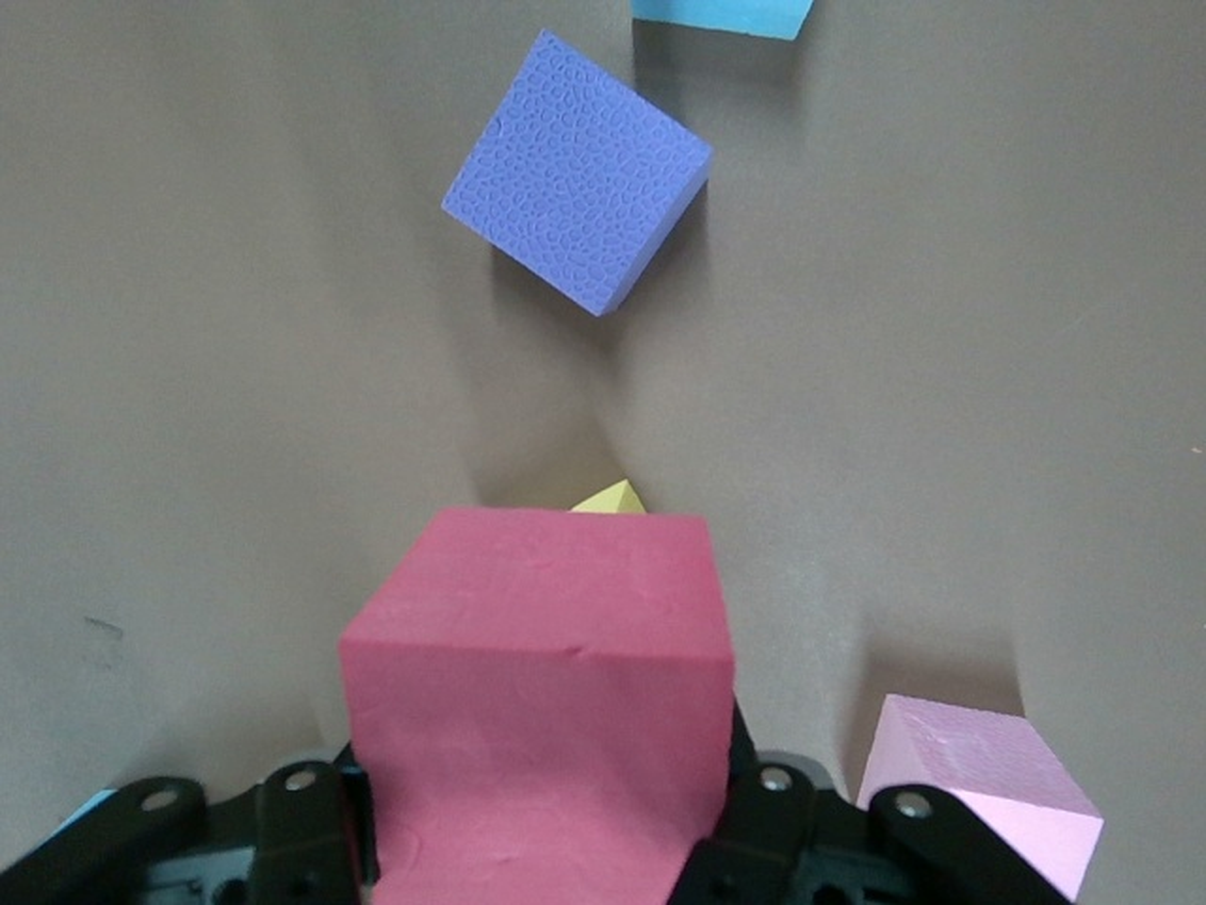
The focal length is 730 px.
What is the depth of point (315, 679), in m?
0.34
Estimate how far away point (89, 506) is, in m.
0.33
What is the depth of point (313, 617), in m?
0.33
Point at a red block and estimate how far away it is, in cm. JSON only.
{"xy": [537, 687], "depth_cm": 11.0}
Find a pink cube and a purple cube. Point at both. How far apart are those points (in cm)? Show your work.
Pink cube: pixel (980, 781), depth ≈ 26.1 cm
Purple cube: pixel (575, 172), depth ≈ 21.9 cm
Gap in the image plane ≈ 24.8 cm
Depth gap = 26.1 - 21.9 = 4.2 cm
Distance = sqrt(gap in the image plane^2 + depth gap^2) = sqrt(24.8^2 + 4.2^2) = 25.2 cm
